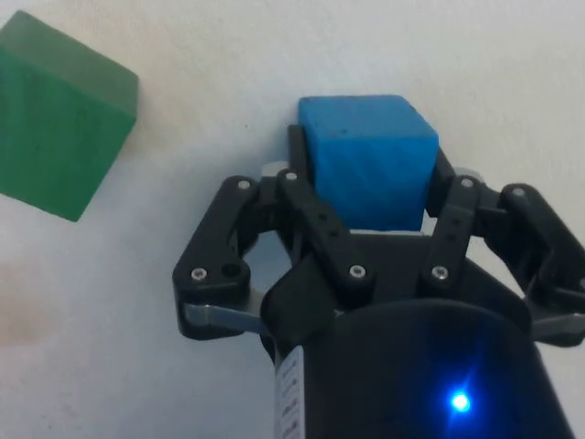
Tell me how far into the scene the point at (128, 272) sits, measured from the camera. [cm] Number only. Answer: 28.4
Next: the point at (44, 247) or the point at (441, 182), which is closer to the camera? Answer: point at (441, 182)
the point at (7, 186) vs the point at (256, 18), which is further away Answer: point at (256, 18)
